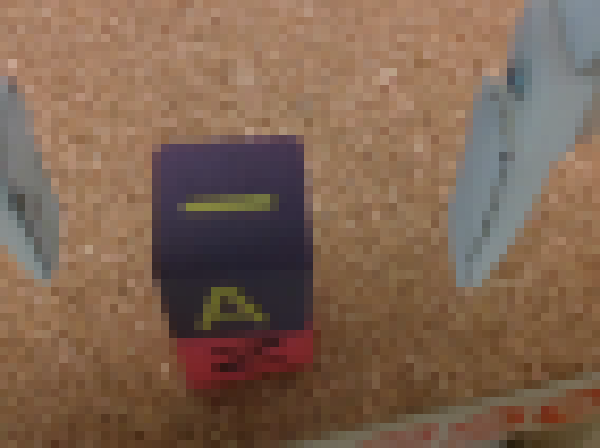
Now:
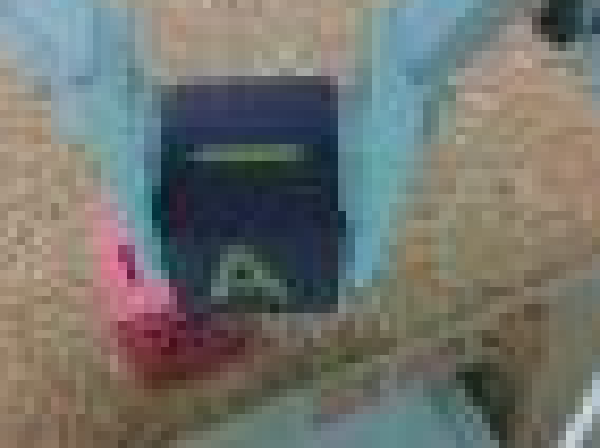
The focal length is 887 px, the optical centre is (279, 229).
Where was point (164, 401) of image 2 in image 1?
[209, 417]
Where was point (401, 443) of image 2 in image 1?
out of view
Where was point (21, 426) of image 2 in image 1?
[62, 416]
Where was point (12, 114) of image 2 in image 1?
[101, 91]
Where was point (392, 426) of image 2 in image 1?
out of view
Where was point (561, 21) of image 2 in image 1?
out of view
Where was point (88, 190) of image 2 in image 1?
hidden
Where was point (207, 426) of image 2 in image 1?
out of view
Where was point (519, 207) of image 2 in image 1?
out of view
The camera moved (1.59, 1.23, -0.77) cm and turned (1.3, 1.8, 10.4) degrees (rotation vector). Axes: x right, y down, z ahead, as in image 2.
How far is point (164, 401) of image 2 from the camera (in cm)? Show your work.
Same point in image 1: (209, 417)
Lens distortion: small
Corrected for the turn = (209, 417) rotated by (-1.3, -1.8, -10.4) degrees = (218, 451)
Parallax in x = 218 - 164 = 54 px
Pixels from centre = 218 - 279 = -61 px
Depth = (focal length * move right - pixels from centre * move ahead) / parallax = (887 * 1.59 - (-61) * (-0.77)) / 54 = (1410.33 - 46.97) / 54 = 1363.36 / 54 = 25.2 cm
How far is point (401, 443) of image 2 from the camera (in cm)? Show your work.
Same point in image 1: out of view, so can't triangulate
Depth: about 35.0 cm
